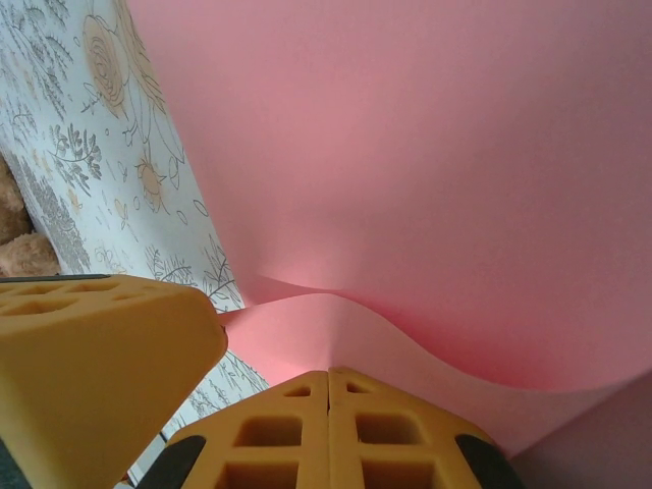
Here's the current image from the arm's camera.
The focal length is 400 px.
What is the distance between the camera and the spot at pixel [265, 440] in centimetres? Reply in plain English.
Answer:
As far as I can tell, the spot at pixel [265, 440] is 7.3 centimetres from the camera.
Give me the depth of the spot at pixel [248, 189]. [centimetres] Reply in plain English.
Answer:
Looking through the camera, the spot at pixel [248, 189] is about 8.9 centimetres away.
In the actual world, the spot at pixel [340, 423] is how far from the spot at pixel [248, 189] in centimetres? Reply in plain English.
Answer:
The straight-line distance between the spot at pixel [340, 423] and the spot at pixel [248, 189] is 5.1 centimetres.
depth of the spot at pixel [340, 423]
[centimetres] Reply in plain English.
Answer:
The spot at pixel [340, 423] lies at roughly 6.7 centimetres from the camera.
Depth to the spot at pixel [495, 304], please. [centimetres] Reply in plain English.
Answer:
From the lens, the spot at pixel [495, 304] is about 5.4 centimetres away.
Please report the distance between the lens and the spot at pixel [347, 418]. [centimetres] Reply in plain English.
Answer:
The spot at pixel [347, 418] is at a depth of 6.9 centimetres.
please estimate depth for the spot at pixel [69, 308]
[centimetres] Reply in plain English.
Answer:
The depth at the spot at pixel [69, 308] is 7.0 centimetres.
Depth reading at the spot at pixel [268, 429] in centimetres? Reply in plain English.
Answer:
Seen from the camera, the spot at pixel [268, 429] lies at a depth of 7.3 centimetres.
